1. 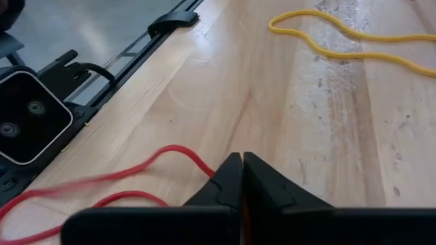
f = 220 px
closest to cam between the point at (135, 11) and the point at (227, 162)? The point at (227, 162)
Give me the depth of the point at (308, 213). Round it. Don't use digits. Four centimetres
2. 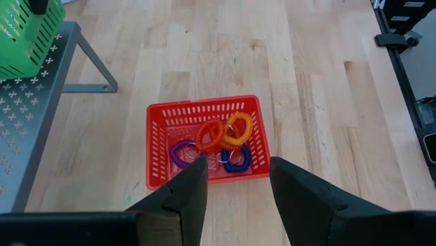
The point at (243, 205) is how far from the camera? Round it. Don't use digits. Thirty-one centimetres
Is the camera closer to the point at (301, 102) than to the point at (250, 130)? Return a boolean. False
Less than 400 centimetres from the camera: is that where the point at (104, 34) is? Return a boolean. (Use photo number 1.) True
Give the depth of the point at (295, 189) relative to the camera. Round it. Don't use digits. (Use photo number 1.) Seven centimetres
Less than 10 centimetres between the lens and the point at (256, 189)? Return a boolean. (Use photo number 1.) True
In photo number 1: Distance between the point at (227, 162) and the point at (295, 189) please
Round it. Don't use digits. Three centimetres
